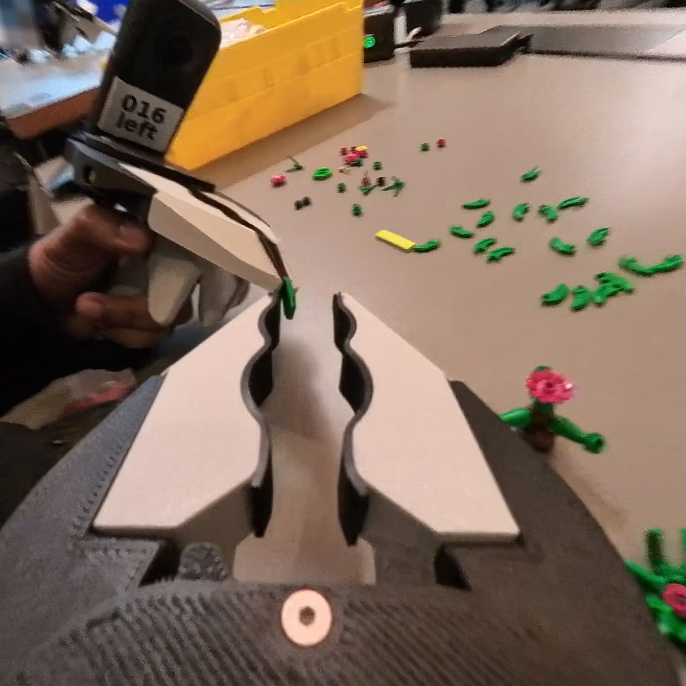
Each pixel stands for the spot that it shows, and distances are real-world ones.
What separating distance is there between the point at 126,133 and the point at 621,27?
2.057 ft

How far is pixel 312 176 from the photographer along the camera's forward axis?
39.8cm

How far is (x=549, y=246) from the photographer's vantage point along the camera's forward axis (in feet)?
0.89

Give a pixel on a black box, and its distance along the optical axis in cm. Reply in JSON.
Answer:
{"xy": [464, 49], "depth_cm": 52.9}

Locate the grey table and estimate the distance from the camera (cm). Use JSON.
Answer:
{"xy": [615, 140], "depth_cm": 35.0}

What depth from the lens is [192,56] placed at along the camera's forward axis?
0.21 metres

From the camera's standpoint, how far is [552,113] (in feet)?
1.32

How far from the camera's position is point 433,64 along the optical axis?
1.847 feet

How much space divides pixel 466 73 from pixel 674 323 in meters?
0.45

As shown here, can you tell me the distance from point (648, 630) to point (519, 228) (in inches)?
10.63

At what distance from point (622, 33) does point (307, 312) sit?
0.57 metres

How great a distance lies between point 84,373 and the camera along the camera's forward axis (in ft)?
0.96

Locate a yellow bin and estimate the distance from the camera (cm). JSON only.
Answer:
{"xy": [285, 76], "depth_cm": 46.1}

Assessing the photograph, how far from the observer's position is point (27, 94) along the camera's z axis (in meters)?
0.66

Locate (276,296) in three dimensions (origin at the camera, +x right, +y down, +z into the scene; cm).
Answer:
(-2.2, -1.5, 12.6)

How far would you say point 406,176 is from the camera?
367mm

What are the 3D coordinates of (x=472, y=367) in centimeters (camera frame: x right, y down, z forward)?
(6.4, 1.2, 21.6)
